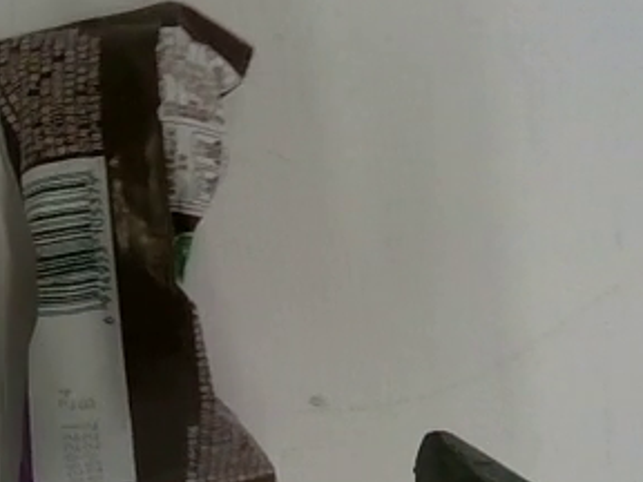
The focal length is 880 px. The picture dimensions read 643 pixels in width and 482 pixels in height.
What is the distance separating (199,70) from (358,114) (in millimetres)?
58

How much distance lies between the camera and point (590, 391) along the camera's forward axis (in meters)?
0.29

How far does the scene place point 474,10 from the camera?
253mm

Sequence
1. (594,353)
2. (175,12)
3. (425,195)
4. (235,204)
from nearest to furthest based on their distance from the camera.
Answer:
(175,12) → (235,204) → (425,195) → (594,353)

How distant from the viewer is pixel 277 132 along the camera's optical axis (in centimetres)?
22.6

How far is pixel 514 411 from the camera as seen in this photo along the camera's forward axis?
0.28 metres

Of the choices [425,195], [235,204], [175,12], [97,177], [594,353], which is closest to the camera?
[97,177]

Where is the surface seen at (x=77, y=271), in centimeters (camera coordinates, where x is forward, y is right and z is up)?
(17.3, -4.9, -0.6)

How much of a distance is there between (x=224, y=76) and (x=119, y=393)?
0.244 ft

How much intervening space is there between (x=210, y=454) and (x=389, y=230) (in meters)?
0.08

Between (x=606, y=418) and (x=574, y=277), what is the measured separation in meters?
0.05

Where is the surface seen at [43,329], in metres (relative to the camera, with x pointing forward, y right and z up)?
(0.173, -0.057, -0.018)

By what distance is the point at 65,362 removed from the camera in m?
0.17

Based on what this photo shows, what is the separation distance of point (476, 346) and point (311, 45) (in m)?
0.10

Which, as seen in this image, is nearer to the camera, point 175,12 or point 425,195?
point 175,12

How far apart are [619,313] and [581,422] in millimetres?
38

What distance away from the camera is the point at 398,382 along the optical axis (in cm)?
25.4

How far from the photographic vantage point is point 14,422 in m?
0.20

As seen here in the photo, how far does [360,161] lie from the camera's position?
23.9 cm

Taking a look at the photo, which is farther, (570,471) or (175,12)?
(570,471)

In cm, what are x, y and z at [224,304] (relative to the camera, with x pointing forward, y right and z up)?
(22.3, -2.5, -1.6)

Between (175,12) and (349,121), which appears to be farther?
(349,121)

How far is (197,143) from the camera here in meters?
0.18
